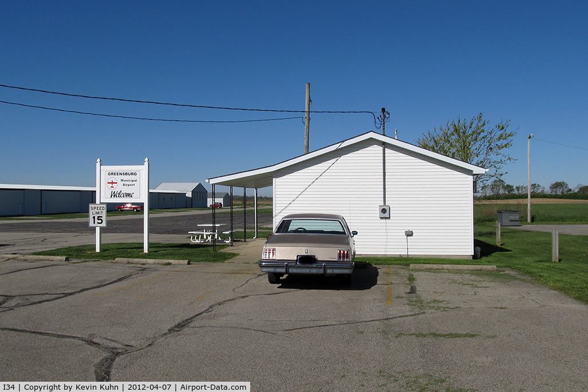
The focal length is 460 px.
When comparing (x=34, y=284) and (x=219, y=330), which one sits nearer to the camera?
(x=219, y=330)

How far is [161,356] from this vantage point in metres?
5.12

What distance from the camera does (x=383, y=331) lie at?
20.5ft

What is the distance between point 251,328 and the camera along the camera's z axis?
634 cm

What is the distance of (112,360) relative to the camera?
5.00 metres

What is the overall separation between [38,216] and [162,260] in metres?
45.0

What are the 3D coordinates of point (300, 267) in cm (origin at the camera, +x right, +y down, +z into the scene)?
(12, 137, 880)

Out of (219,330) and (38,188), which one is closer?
(219,330)

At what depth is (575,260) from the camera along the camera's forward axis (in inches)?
571

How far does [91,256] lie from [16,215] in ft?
151

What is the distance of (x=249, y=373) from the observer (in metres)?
4.61

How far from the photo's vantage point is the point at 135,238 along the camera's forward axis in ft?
72.7

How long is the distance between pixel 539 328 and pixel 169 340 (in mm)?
4967

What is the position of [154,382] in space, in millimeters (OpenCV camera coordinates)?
(-1323, 1775, 4383)

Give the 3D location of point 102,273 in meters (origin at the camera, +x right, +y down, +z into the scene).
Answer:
(-4.73, 1.91, 11.38)

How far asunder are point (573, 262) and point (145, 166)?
1389 centimetres

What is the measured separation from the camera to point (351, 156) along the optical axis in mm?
15133

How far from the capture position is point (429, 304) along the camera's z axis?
26.0 feet

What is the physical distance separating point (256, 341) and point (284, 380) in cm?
135

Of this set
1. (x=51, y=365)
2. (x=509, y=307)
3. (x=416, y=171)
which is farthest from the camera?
(x=416, y=171)

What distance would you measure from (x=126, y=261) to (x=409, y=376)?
1072cm

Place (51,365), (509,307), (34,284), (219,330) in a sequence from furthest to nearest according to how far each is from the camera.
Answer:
(34,284) > (509,307) > (219,330) > (51,365)

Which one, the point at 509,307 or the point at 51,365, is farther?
the point at 509,307
